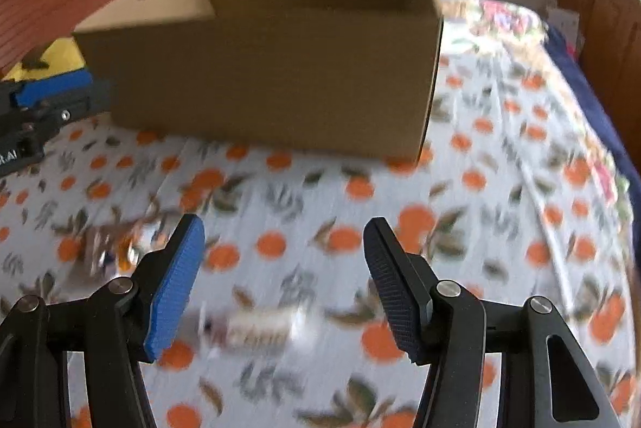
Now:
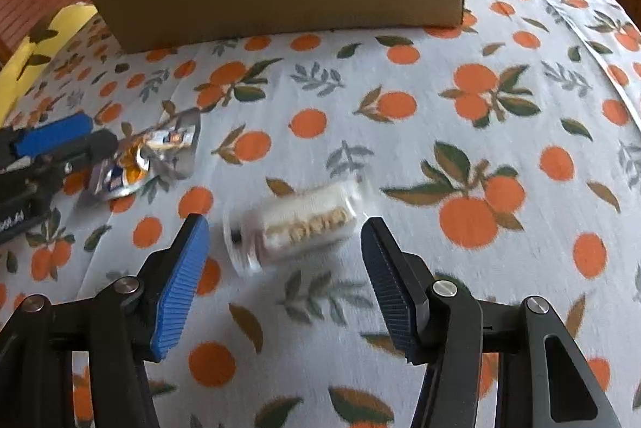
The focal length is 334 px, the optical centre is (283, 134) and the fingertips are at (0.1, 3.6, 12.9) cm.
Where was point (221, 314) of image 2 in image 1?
[192, 385]
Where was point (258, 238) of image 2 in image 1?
[222, 337]
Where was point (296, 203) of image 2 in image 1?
[254, 318]
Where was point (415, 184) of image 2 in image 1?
[347, 312]
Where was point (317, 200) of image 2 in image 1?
[270, 319]
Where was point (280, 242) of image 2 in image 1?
[238, 343]
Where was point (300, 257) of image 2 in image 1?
[253, 354]
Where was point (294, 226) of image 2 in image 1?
[249, 335]
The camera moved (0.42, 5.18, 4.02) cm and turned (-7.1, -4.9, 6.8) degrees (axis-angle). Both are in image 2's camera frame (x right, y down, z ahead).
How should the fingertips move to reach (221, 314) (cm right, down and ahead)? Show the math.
In image 1: (192, 385)
Lens distortion: too large to triangulate
Estimated depth ~ 12.4 cm
Right of the camera ~ -2.6 cm
Down from the camera ~ 7.5 cm
Offset = (right, down, depth) - fingertips = (-2.6, 7.5, 12.4) - (0.1, 3.6, 12.9) = (-2.7, 3.9, -0.5) cm
Between the fingers? no
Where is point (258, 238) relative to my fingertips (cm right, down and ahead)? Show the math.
In image 1: (222, 337)
Lens distortion: too large to triangulate
Estimated depth ~ 12.8 cm
Right of the camera = (x - centre x) * depth / focal length = (258 - 283) * 12.8 / 334 = -1.0 cm
Down from the camera = (y - centre y) * depth / focal length = (238 - 134) * 12.8 / 334 = 4.0 cm
Offset = (right, down, depth) - fingertips = (-1.0, 4.0, 12.8) - (0.1, 3.6, 12.9) = (-1.1, 0.4, -0.1) cm
Between the fingers? yes
